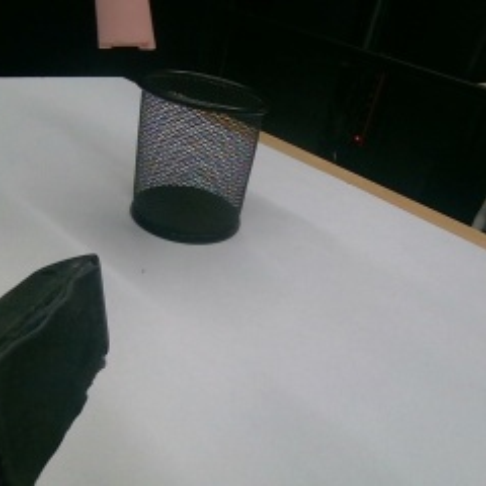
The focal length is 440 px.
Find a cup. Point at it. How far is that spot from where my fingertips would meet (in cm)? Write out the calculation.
Where the fingertips would meet: at (303, 268), depth ≈ 11.2 cm
Cup: at (195, 156), depth ≈ 27.8 cm
Forward = object depth − fingertip depth = 27.8 − 11.2 = 16.6 cm
Right of the fingertips ≈ -5.5 cm
Down from the fingertips ≈ -6.1 cm
Straight-line distance = √(forward² + right² + down²) = √(16.6² + (-5.5)² + (-6.1)²) = 18.5 cm
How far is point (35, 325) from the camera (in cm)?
6.4
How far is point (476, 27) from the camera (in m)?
1.385
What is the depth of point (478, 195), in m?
1.624
